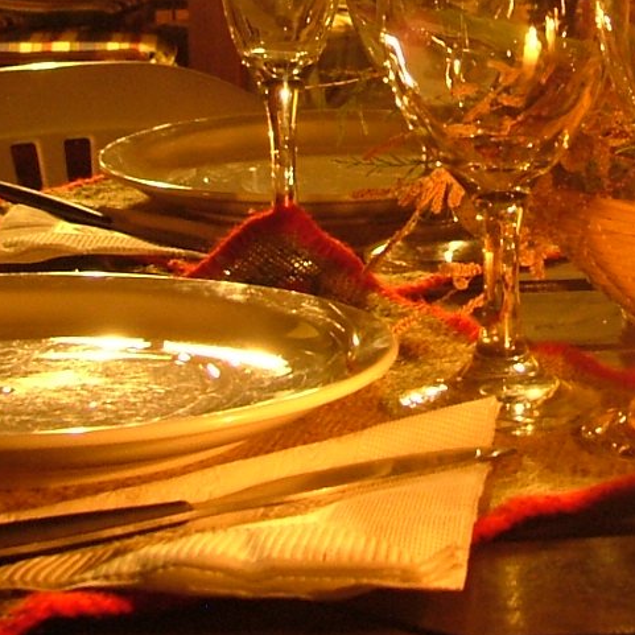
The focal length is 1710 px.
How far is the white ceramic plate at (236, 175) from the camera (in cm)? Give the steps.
Endpoints: (100, 167), (424, 167)
Physical size ≈ 23.1 cm
Apparent size = 424 - 100 = 324 px
Depth = focal length × physical size / apparent size = 1710 × 23.1 / 324 = 121.9 cm
